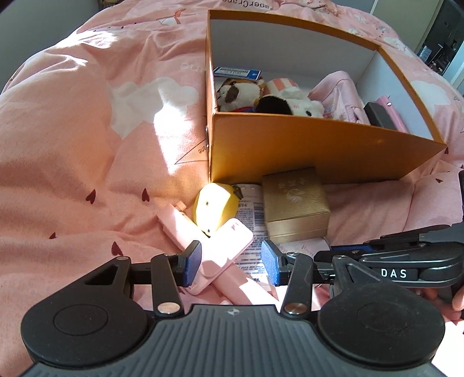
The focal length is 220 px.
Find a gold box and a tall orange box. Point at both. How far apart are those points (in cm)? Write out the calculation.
Gold box: at (296, 209), depth ≈ 19.5 cm
Tall orange box: at (290, 145), depth ≈ 17.6 cm
Difference in the image plane ≈ 5.6 cm
Depth difference = 19.5 − 17.6 = 1.9 cm
Straight-line distance = √(difference in the image plane² + depth difference²) = √(5.6² + 1.9²) = 5.9 cm
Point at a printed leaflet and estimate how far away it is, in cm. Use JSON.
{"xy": [251, 215], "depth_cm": 22.0}
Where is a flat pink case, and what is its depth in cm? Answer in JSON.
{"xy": [229, 244], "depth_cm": 18.1}
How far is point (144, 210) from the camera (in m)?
0.21
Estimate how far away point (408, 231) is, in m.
0.17
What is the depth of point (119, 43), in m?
0.26
